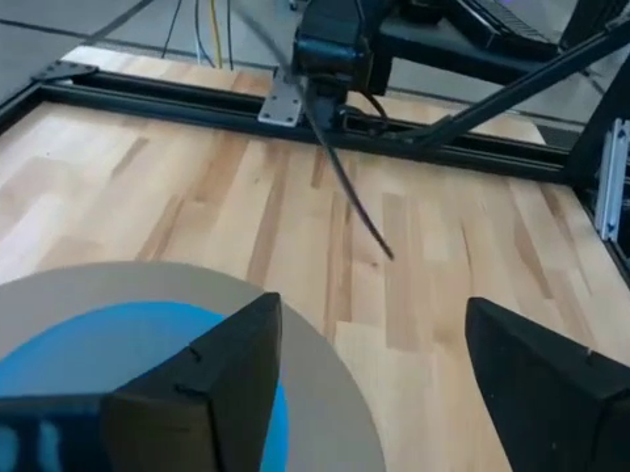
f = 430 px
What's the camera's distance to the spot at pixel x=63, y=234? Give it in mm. Approx. 393 mm
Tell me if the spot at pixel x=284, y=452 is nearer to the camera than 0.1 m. No
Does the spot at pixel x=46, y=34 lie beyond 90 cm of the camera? Yes
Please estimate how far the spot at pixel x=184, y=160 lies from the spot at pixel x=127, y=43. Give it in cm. Approx. 197.0 cm
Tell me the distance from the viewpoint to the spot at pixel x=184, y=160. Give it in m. Approx. 0.491 m
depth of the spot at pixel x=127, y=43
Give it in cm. Approx. 210.4 cm
